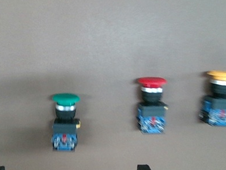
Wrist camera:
I need to center on the green button at (x=66, y=129). Shift left or right?
Left
Is the red button at (x=151, y=111) on the gripper's line, within 4.6cm? Answer yes or no.
No
The green button at (x=66, y=129) is how far from the camera?
31.1cm
How far in the gripper's pointing direction does the red button at (x=151, y=111) lie beyond the fingertips?
14.6cm
